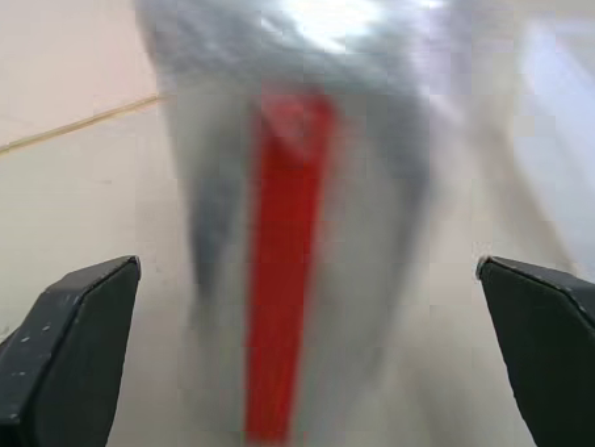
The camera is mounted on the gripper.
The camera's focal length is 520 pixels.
From the lens, the spot at pixel 24,339 is about 0.06 m away.
In camera coordinates, the spot at pixel 279,392 has a depth of 0.11 m.
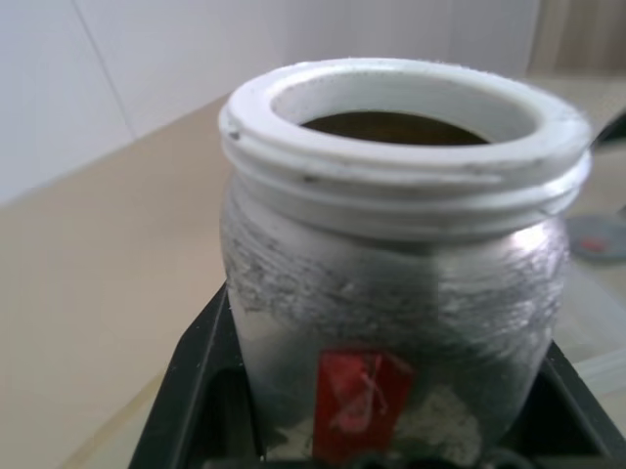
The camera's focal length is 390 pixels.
From the lens, the spot at pixel 333,70 is about 0.06 m away.
In camera coordinates, the spot at pixel 480,86 has a depth of 0.06 m.
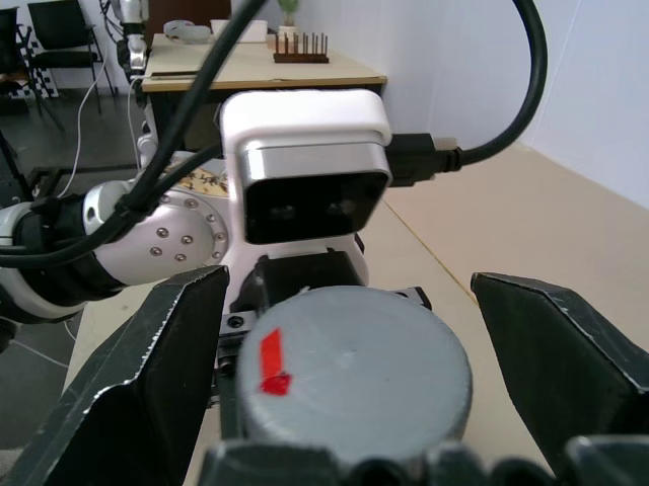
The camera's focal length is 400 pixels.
From the lens, the spot at pixel 292,263 is about 0.14 m away.
In camera coordinates, the spot at pixel 35,273 has a depth of 0.22 m.
